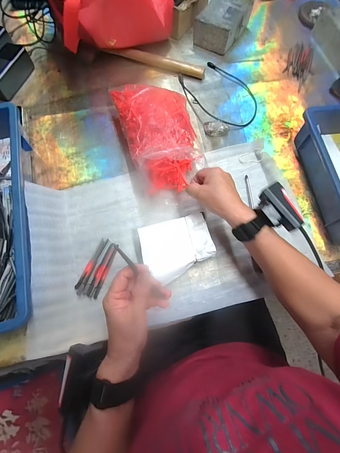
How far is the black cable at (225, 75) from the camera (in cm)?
55.2
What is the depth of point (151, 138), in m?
0.41
